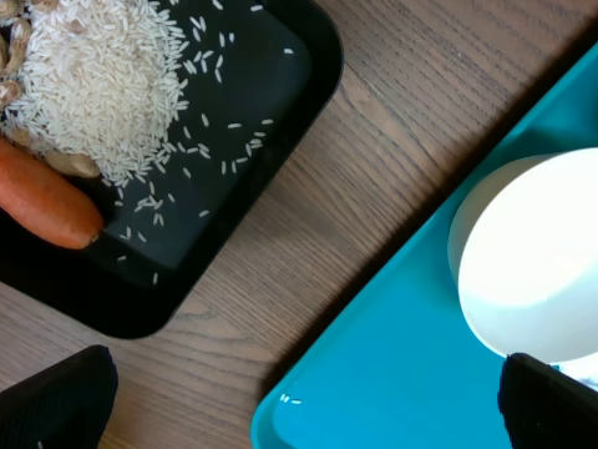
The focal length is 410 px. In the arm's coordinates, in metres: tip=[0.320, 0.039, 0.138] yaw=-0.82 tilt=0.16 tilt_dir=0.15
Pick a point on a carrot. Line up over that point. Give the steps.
Carrot: pixel (49, 206)
Going straight down, the gripper lands at: (284, 203)
Offset right in the picture ≈ -0.117 m
Offset up in the picture ≈ 0.008 m
Picture right, in the arm's axes = (cos(yaw), sin(yaw)) = (cos(-0.82), sin(-0.82)) = (0.682, -0.731)
Picture up, in the arm's axes = (-sin(yaw), cos(yaw)) = (0.731, 0.682)
Move = offset right * picture right + offset up * picture up = -0.117 * (0.682, -0.731) + 0.008 * (0.731, 0.682) = (-0.074, 0.091) m
Goal = tip + move = (0.320, 0.039) + (-0.074, 0.091) = (0.246, 0.130) m
Distance to move = sqrt((-0.074)^2 + 0.091^2) = 0.117 m
Lined up before the move (within 0.02 m)? 0.117 >= 0.02, so no
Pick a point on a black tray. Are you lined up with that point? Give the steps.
Black tray: pixel (278, 86)
Going straight down, the gripper lands at: (284, 203)
Offset right in the picture ≈ -0.003 m
Offset up in the picture ≈ 0.064 m
Picture right, in the arm's axes = (cos(yaw), sin(yaw)) = (cos(-0.82), sin(-0.82)) = (0.682, -0.731)
Picture up, in the arm's axes = (-sin(yaw), cos(yaw)) = (0.731, 0.682)
Move = offset right * picture right + offset up * picture up = -0.003 * (0.682, -0.731) + 0.064 * (0.731, 0.682) = (0.045, 0.046) m
Goal = tip + move = (0.320, 0.039) + (0.045, 0.046) = (0.365, 0.085) m
Distance to move = sqrt(0.045^2 + 0.046^2) = 0.064 m
Lined up (within 0.02 m)? 0.064 >= 0.02, so no
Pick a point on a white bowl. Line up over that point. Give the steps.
White bowl: pixel (569, 236)
Going straight down, the gripper lands at: (284, 203)
Offset right in the picture ≈ 0.171 m
Offset up in the picture ≈ -0.020 m
Picture right, in the arm's axes = (cos(yaw), sin(yaw)) = (cos(-0.82), sin(-0.82)) = (0.682, -0.731)
Picture up, in the arm's axes = (-sin(yaw), cos(yaw)) = (0.731, 0.682)
Move = offset right * picture right + offset up * picture up = 0.171 * (0.682, -0.731) + (-0.020) * (0.731, 0.682) = (0.102, -0.139) m
Goal = tip + move = (0.320, 0.039) + (0.102, -0.139) = (0.422, -0.100) m
Distance to move = sqrt(0.102^2 + (-0.139)^2) = 0.172 m
Lined up before the move (within 0.02 m)? 0.172 >= 0.02, so no
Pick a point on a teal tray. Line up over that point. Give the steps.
Teal tray: pixel (389, 386)
Going straight down, the gripper lands at: (284, 203)
Offset right in the picture ≈ 0.071 m
Offset up in the picture ≈ -0.132 m
Picture right, in the arm's axes = (cos(yaw), sin(yaw)) = (cos(-0.82), sin(-0.82)) = (0.682, -0.731)
Picture up, in the arm's axes = (-sin(yaw), cos(yaw)) = (0.731, 0.682)
Move = offset right * picture right + offset up * picture up = 0.071 * (0.682, -0.731) + (-0.132) * (0.731, 0.682) = (-0.048, -0.142) m
Goal = tip + move = (0.320, 0.039) + (-0.048, -0.142) = (0.272, -0.103) m
Distance to move = sqrt((-0.048)^2 + (-0.142)^2) = 0.150 m
Lined up before the move (within 0.02 m)? 0.150 >= 0.02, so no
